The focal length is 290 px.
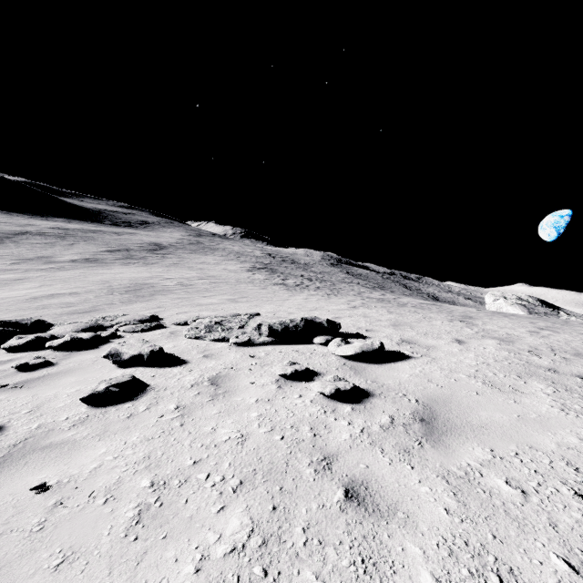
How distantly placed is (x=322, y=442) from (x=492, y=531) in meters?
1.34

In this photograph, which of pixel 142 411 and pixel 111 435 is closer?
pixel 111 435

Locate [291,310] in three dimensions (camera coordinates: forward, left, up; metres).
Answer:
(12.07, -0.02, -0.77)

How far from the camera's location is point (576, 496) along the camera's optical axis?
2023 mm

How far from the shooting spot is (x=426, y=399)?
3.56 metres

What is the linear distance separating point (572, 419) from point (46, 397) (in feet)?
21.1

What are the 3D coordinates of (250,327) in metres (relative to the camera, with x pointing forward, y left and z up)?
(7.06, 0.98, -0.87)

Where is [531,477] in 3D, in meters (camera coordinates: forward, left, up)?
(2.21, -1.82, -1.41)

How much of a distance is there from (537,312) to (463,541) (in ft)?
177

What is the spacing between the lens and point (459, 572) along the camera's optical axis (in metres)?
1.54

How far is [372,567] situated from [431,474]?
3.14ft

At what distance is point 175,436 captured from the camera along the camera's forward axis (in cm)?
293

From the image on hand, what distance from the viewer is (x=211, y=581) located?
1547 mm

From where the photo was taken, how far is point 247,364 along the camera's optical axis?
509 centimetres

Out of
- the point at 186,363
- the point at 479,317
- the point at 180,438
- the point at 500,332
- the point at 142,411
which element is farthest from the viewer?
the point at 479,317

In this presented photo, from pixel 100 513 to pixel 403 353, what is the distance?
16.0 feet

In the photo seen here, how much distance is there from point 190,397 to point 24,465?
1.63 meters

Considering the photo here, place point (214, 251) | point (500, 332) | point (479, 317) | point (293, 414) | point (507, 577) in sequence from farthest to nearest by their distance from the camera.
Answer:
1. point (214, 251)
2. point (479, 317)
3. point (500, 332)
4. point (293, 414)
5. point (507, 577)

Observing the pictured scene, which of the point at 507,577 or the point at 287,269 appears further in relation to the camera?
the point at 287,269

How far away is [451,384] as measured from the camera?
3.98 metres

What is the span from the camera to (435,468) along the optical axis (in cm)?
233

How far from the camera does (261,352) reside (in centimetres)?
589

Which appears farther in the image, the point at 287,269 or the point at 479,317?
the point at 287,269
